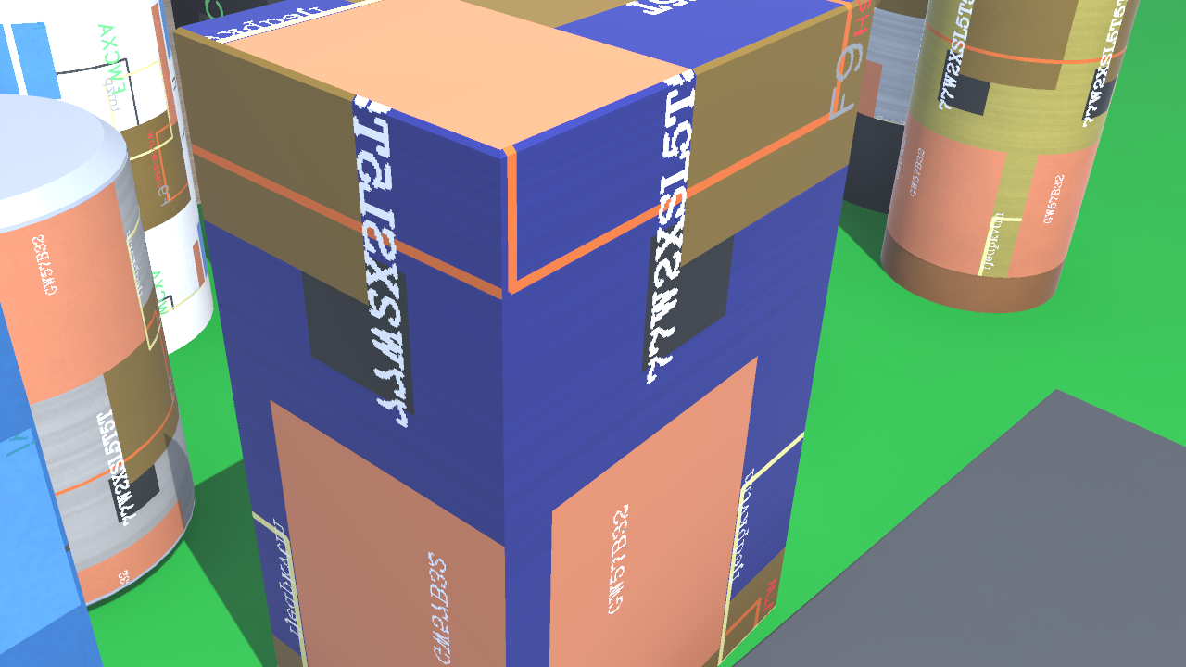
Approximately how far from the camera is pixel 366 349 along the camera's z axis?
7.15 inches

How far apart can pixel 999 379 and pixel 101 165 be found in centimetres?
28.2

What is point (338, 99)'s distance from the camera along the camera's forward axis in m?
0.16

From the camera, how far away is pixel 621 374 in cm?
18.7

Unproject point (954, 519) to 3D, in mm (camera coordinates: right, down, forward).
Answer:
(91, 46, 288)

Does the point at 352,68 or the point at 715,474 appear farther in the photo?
the point at 715,474

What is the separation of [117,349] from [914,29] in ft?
1.05

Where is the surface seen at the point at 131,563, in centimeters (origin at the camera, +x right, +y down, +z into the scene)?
(-11.4, 5.7, 28.5)

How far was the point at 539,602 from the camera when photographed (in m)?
0.19

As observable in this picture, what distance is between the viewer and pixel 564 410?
17.8 centimetres

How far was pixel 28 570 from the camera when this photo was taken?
0.352 feet

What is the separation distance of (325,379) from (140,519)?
118 millimetres

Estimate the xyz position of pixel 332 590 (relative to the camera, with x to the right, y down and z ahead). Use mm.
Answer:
(-51, 50, 224)

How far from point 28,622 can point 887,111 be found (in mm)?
414

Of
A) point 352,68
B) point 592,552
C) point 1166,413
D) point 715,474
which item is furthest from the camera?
point 1166,413

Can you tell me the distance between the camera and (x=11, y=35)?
12.22 inches

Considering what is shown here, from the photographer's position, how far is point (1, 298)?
0.23 metres

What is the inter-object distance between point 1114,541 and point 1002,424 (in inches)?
3.27

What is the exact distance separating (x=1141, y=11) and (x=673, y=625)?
2.209 ft

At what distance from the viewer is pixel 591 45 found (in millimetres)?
179

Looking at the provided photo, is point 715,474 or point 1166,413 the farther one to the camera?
point 1166,413

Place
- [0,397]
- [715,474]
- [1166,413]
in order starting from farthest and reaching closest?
1. [1166,413]
2. [715,474]
3. [0,397]

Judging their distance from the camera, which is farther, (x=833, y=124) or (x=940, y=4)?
(x=940, y=4)
